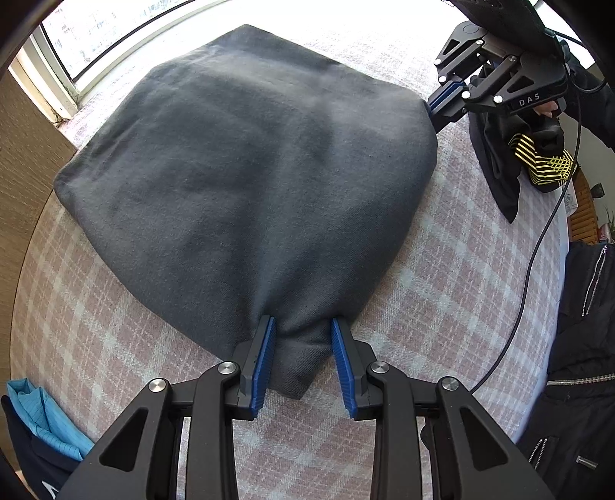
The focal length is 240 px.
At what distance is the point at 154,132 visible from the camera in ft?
0.411

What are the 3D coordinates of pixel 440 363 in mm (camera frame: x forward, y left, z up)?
(154, -106, -82)

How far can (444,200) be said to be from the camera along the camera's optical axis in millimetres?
175

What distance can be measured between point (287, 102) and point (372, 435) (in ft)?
0.824

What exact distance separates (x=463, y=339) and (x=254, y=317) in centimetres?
16.8

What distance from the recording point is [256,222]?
0.422ft

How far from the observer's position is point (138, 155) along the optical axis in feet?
0.405

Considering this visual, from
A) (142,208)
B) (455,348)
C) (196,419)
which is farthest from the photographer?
(455,348)

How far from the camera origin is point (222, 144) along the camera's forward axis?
0.418 ft

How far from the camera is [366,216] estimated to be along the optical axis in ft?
0.408

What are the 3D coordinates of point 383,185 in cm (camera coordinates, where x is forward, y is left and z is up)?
(12.8, -4.5, 4.3)

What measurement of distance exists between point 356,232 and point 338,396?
0.365ft

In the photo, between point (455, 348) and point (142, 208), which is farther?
point (455, 348)

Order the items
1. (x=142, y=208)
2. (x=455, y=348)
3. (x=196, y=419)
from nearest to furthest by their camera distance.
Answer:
(x=196, y=419) → (x=142, y=208) → (x=455, y=348)

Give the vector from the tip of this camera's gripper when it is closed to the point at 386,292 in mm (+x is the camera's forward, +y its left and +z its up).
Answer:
(25, -55, 12)

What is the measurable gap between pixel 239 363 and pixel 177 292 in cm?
6.0

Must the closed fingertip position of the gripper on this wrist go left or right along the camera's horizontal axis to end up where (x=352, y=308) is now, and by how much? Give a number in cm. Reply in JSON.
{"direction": "right", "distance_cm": 2.6}

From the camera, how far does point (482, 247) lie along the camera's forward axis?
0.174 metres

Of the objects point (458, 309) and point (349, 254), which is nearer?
point (349, 254)

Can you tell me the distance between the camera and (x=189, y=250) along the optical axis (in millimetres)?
118

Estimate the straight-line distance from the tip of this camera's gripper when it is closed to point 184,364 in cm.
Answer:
8.8

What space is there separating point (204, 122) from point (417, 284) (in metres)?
0.186

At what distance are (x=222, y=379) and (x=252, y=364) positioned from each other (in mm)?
14

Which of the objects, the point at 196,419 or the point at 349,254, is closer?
the point at 196,419

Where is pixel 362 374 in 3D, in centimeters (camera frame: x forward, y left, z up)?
(7.5, -2.0, -4.0)

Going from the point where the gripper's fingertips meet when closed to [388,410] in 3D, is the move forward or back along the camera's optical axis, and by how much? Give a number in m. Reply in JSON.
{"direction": "back", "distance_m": 0.074}

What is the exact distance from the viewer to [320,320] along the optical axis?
0.125 meters
